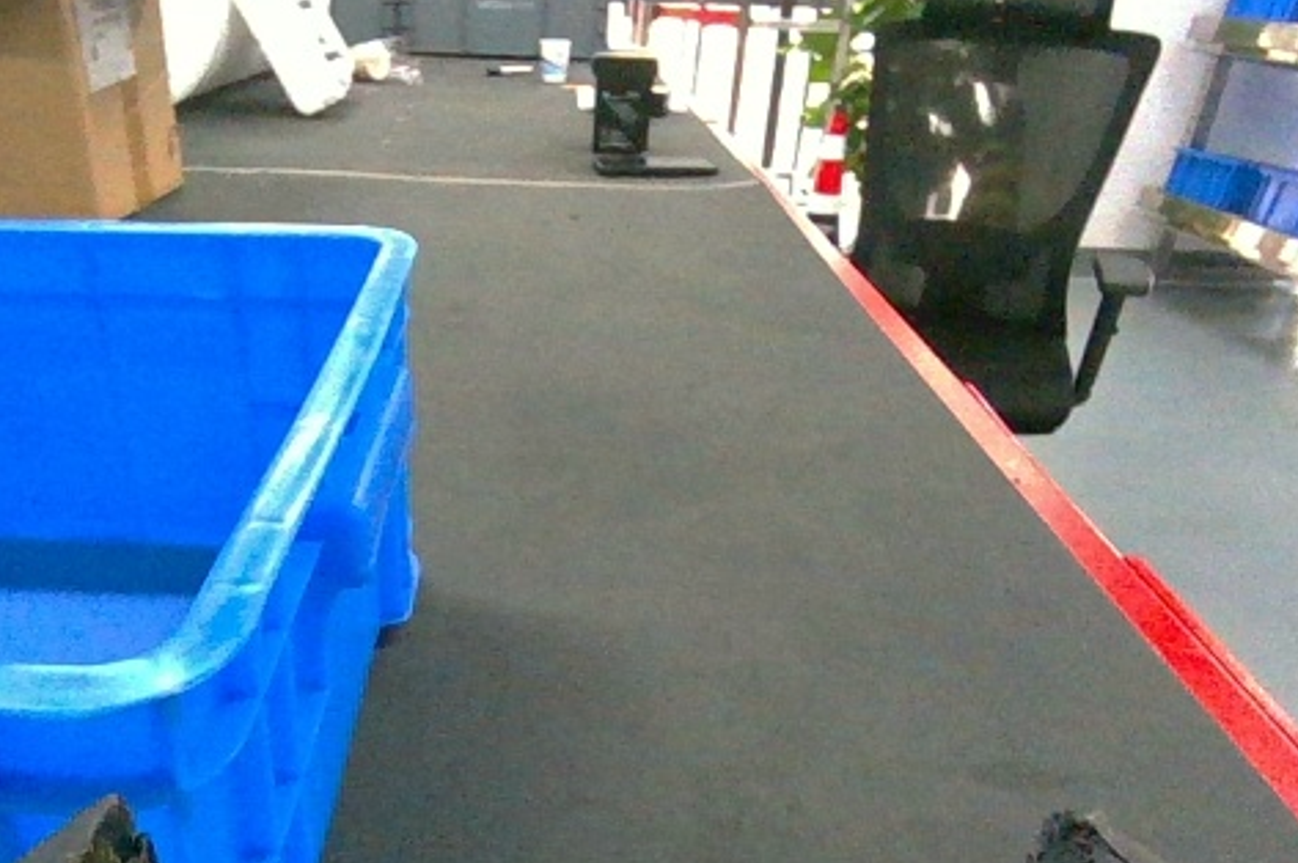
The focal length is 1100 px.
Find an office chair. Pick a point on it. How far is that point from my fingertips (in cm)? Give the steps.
Where the fingertips would meet: at (596, 837), depth: about 10.1 cm
Office chair: at (1002, 169), depth: about 200.5 cm
Forward = object depth - fingertip depth = 200.5 - 10.1 = 190.4 cm
Right of the fingertips: about 91.4 cm
Down from the fingertips: about -79.3 cm
Distance = sqrt(forward^2 + right^2 + down^2) = sqrt(190.4^2 + 91.4^2 + (-79.3)^2) = 225.6 cm
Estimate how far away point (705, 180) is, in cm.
144.9
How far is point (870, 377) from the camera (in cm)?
84.7
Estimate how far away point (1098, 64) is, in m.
1.89
